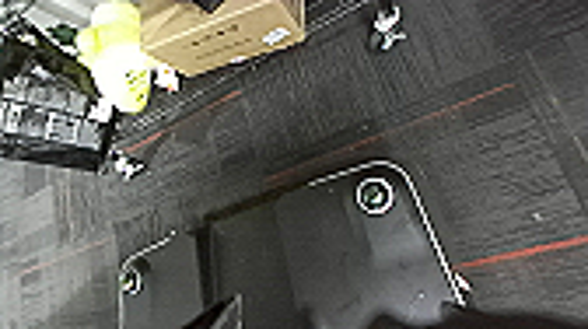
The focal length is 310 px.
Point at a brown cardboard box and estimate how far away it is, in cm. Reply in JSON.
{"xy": [194, 40], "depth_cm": 60.5}
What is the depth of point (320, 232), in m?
0.485
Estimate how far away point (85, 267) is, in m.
1.137
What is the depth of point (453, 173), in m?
0.668
